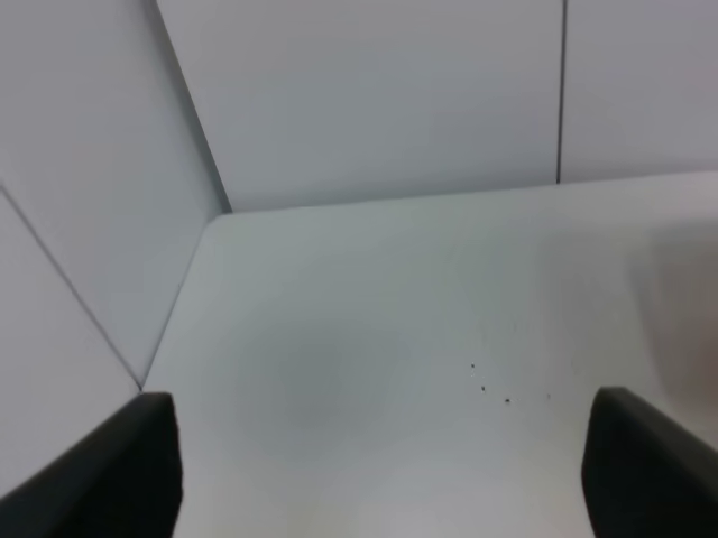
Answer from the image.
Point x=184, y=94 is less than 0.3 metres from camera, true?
No.

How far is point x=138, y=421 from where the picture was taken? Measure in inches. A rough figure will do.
4 inches.

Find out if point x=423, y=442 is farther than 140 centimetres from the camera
No.

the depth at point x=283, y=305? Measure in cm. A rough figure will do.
72 centimetres.

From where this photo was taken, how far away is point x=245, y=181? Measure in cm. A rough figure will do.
83 centimetres.

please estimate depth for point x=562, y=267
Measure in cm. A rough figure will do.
68 centimetres.

